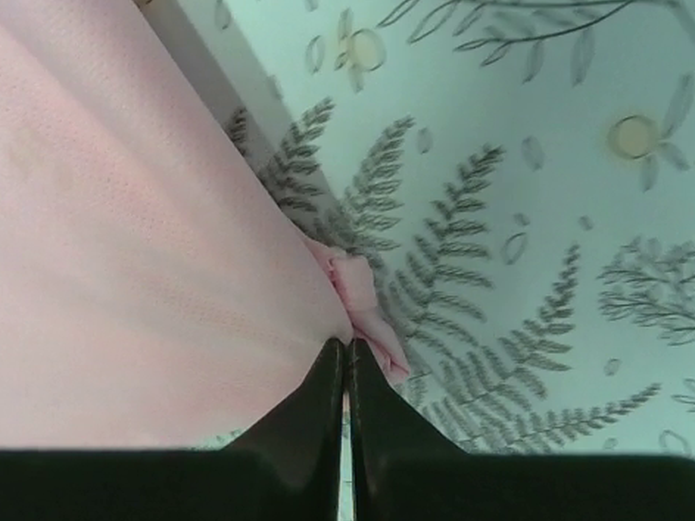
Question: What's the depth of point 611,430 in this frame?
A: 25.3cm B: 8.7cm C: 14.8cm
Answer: C: 14.8cm

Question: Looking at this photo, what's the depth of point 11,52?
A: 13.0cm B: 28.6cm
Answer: A: 13.0cm

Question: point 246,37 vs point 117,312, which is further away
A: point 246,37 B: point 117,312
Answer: B: point 117,312

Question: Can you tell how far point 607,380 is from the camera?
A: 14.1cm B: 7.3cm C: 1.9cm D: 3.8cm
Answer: A: 14.1cm

